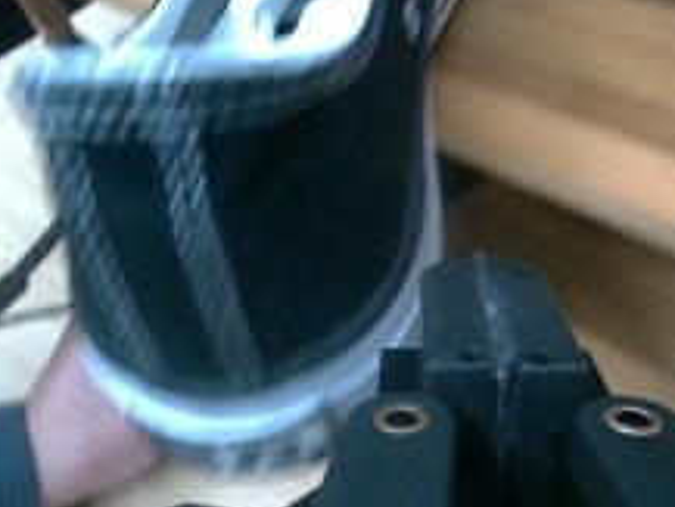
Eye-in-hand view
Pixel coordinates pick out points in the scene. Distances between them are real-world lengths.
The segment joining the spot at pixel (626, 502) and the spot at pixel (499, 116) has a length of 0.137m.
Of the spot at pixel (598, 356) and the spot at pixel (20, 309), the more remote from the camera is the spot at pixel (20, 309).
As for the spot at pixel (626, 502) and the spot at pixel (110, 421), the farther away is the spot at pixel (110, 421).
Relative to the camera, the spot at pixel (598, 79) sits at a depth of 0.188m.
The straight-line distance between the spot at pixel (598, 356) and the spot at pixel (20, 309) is 0.341m.
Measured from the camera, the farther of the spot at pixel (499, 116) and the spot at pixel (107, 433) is the spot at pixel (107, 433).
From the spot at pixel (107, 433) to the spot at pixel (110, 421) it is 0.005m.
